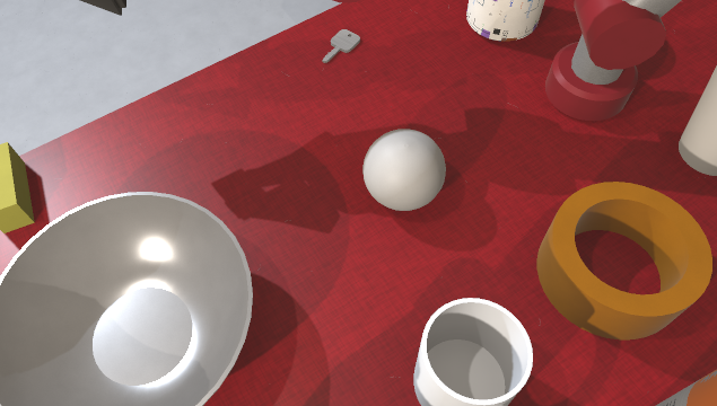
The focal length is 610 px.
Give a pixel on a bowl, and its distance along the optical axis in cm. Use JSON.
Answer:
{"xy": [115, 323], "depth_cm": 46.7}

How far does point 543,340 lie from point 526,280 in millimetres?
48

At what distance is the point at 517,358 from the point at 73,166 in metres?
0.415

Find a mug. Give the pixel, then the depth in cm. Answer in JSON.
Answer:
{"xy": [475, 369], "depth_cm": 44.8}

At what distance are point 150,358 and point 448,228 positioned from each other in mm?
256

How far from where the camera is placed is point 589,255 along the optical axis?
0.499m

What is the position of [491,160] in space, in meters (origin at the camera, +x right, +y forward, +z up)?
(0.116, 0.547, 0.037)

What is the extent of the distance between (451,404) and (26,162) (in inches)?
17.11

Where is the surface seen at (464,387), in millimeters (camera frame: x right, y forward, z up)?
(75, 442, -130)

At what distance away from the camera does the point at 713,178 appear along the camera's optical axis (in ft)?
1.753

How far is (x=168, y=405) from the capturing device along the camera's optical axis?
16.67 inches

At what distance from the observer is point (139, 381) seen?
0.444 metres

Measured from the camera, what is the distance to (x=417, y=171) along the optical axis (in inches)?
18.51

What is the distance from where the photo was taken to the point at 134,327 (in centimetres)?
46.5

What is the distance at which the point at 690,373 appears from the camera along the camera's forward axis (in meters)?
0.451

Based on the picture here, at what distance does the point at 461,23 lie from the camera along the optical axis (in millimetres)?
636
